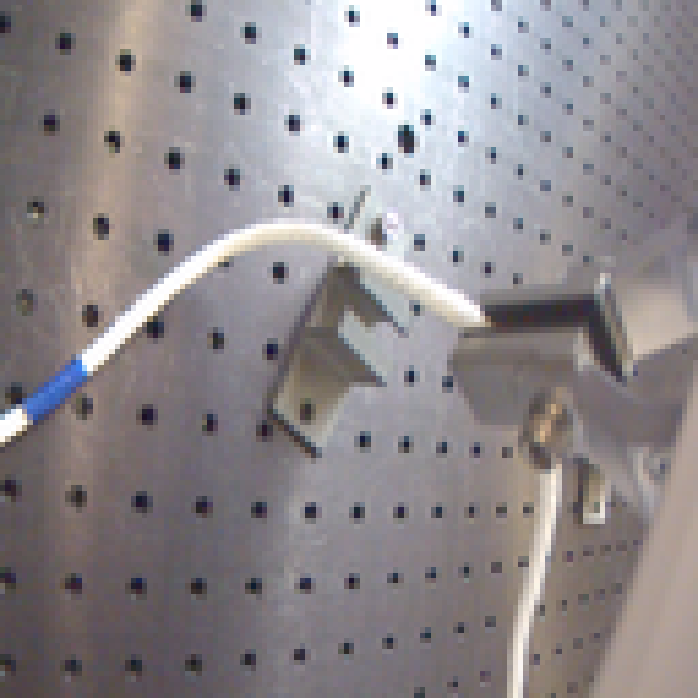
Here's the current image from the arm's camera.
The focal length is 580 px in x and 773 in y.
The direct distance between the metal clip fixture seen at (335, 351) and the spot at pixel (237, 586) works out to 8.3 cm.
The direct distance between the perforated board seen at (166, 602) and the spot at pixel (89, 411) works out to 6.2 cm.
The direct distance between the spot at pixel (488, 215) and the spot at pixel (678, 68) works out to 32.0 cm.
